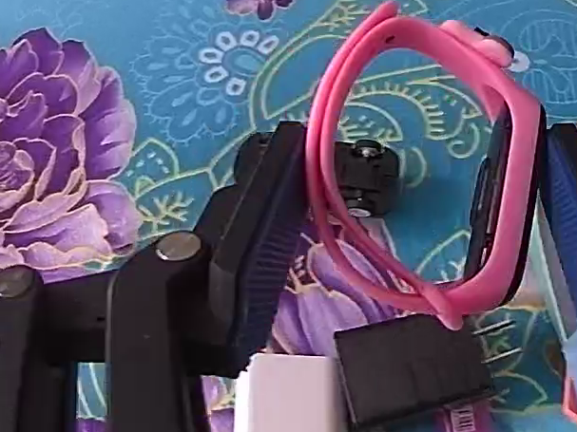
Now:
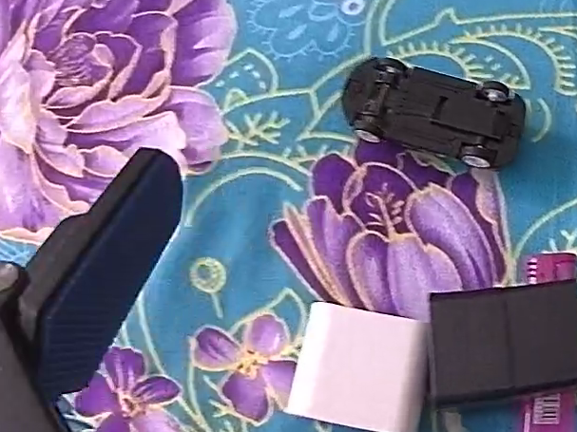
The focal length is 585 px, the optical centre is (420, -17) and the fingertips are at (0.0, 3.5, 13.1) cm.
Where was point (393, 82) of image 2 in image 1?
[271, 153]
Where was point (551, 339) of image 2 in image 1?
[448, 357]
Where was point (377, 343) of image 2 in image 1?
[298, 381]
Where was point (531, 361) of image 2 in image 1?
[432, 378]
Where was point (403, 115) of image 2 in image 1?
[290, 180]
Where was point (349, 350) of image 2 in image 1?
[275, 390]
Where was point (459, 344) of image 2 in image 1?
[368, 372]
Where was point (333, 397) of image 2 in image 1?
out of view
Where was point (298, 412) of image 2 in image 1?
out of view
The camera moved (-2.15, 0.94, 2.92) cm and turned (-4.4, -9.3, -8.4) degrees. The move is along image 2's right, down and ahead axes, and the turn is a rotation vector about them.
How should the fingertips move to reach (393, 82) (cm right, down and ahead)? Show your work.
Same point in image 1: (271, 153)
Lens distortion: too large to triangulate
Estimated depth ≈ 23.6 cm
Right of the camera = (x − centre x) × depth / focal length = (393 − 420) × 23.6 / 585 = -1.1 cm
Down from the camera = (y − centre y) × depth / focal length = (82 − (-17)) × 23.6 / 585 = 4.0 cm
Offset = (right, down, depth) − fingertips = (-1.1, 4.0, 23.6) − (0.0, 3.5, 13.1) = (-1.1, 0.5, 10.5) cm
Is that point where the fingertips would close? no
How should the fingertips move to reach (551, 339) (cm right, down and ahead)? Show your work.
Same point in image 1: (448, 357)
Lens distortion: too large to triangulate
Estimated depth ≈ 15.5 cm
Right of the camera ≈ 4.1 cm
Down from the camera ≈ 11.2 cm
Offset = (right, down, depth) − fingertips = (4.1, 11.2, 15.5) − (0.0, 3.5, 13.1) = (4.1, 7.7, 2.4) cm
Is that point where the fingertips would close? no
